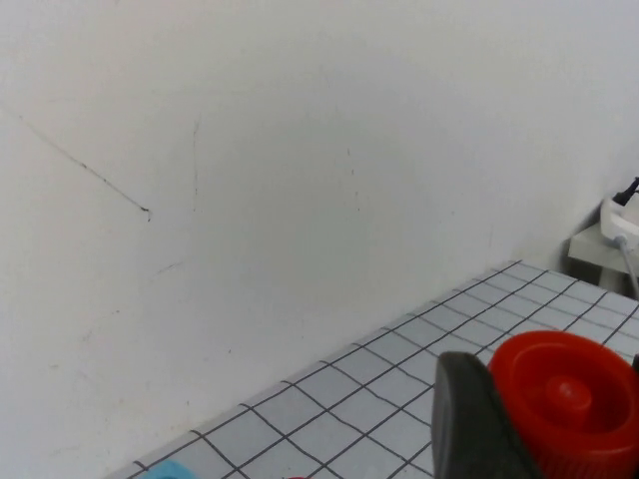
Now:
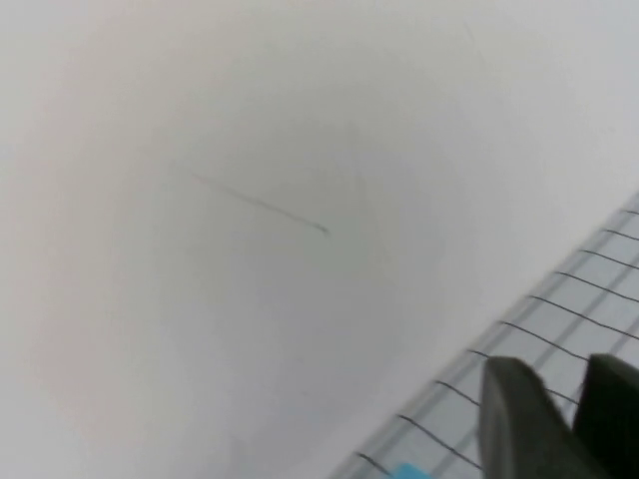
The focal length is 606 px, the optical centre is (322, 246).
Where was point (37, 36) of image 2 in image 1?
out of view
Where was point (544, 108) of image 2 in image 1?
[398, 162]
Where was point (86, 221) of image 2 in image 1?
out of view
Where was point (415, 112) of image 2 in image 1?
[274, 120]
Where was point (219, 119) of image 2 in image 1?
[65, 51]
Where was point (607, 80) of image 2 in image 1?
[459, 158]
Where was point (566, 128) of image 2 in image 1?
[417, 188]
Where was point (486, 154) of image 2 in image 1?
[338, 186]
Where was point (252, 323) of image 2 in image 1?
[59, 279]
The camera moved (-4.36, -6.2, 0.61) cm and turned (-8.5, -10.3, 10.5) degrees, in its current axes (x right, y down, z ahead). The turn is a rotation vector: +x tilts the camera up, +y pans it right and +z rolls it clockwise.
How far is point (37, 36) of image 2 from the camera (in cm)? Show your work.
Match in image 1: out of view, so can't triangulate
Estimated depth ≈ 25.1 cm
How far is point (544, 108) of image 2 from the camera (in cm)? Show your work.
Match in image 1: (398, 162)
Lens distortion: small
Corrected for the turn = (398, 162) rotated by (8.5, 10.3, -10.5) degrees = (490, 39)
Disparity in y = 39 - 108 = -69 px
Pixels from centre = 39 - 246 = -207 px
Depth = (focal length * move down - pixels from centre * move ahead) / disparity = (606 * (-6.2) - (-207) * 0.61) / (-69) = (-3757.2 - (-126.27)) / (-69) = -3630.93 / (-69) = 52.6 cm
